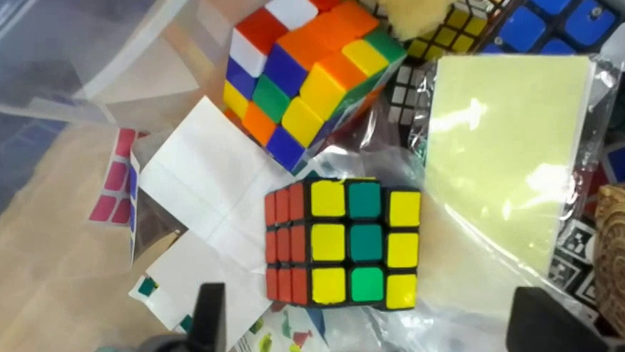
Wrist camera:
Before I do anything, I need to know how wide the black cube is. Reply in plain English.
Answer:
For the black cube, the width is 7.3 cm.
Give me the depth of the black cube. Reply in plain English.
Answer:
The range from the camera to the black cube is 22.5 cm.
